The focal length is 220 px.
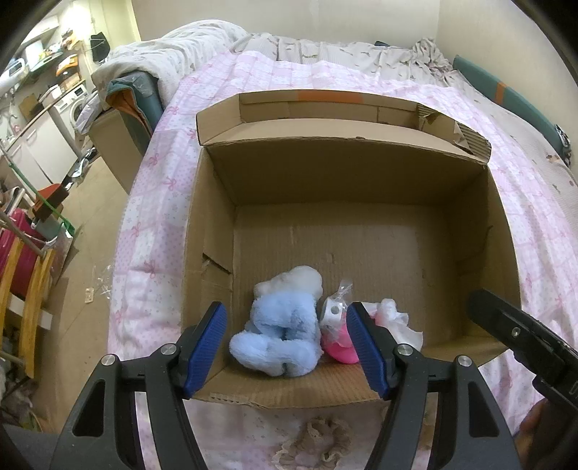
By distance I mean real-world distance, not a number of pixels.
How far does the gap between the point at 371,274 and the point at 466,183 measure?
0.158 m

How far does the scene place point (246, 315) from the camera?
0.214 meters

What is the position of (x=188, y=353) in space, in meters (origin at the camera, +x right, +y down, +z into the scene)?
(-0.037, 0.041, 0.072)

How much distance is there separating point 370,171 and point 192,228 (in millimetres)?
160

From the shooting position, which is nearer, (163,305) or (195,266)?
(195,266)

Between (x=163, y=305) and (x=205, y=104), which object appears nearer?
(x=163, y=305)

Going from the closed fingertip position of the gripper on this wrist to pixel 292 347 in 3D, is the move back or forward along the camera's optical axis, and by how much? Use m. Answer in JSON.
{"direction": "forward", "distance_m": 0.023}

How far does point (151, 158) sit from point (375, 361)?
0.418 m

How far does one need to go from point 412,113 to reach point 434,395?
39.1 cm

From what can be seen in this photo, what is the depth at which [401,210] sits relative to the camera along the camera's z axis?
0.245 m

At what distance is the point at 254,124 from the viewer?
23.3 centimetres

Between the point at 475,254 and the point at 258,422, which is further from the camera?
the point at 475,254

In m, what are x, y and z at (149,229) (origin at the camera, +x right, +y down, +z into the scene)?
(-0.190, -0.024, 0.267)

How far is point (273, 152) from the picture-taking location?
166mm

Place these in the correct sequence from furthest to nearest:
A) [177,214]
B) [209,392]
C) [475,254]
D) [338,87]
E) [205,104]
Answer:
1. [338,87]
2. [205,104]
3. [177,214]
4. [475,254]
5. [209,392]

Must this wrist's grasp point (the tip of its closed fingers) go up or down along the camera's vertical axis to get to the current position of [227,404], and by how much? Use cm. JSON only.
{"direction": "down", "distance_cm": 6.0}

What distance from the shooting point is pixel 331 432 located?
0.149 meters

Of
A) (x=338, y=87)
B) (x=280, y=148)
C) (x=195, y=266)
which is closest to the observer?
(x=195, y=266)

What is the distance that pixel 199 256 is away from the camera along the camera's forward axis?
0.148 m

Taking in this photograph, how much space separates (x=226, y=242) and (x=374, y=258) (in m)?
0.156

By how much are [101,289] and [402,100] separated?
1.253 meters

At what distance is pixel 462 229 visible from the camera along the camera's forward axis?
20.6 centimetres

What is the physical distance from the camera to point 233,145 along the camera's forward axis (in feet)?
0.510

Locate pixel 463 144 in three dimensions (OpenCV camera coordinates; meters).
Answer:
(0.211, -0.121, 0.182)

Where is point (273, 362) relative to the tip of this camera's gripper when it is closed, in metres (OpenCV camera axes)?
(-0.009, 0.051, 0.018)

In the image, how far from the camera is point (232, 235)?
0.234 meters

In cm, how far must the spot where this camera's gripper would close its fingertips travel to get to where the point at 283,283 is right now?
5.9
